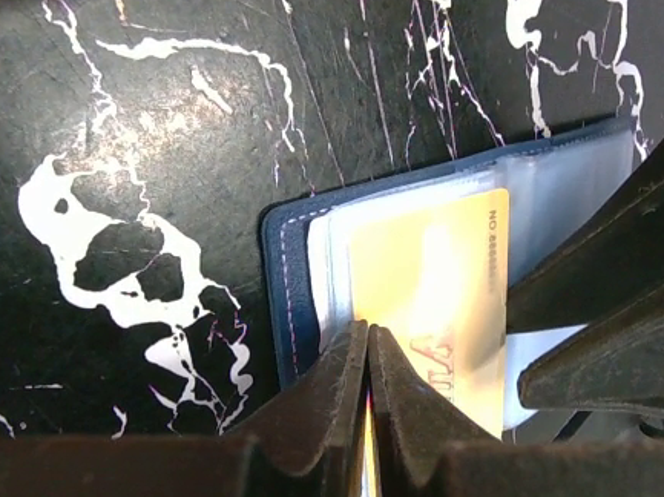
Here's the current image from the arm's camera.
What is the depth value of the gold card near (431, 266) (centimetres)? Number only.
16
